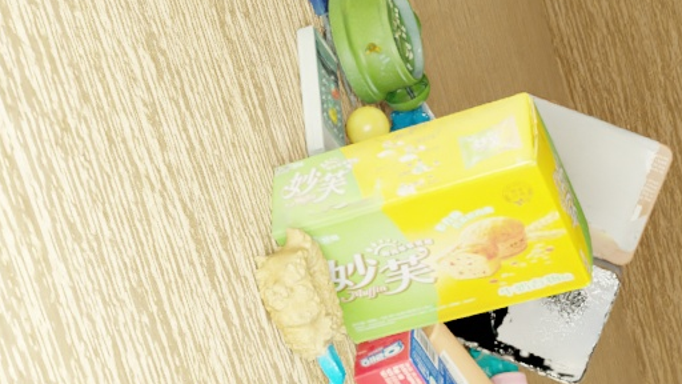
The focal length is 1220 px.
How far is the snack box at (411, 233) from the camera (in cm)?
93.7
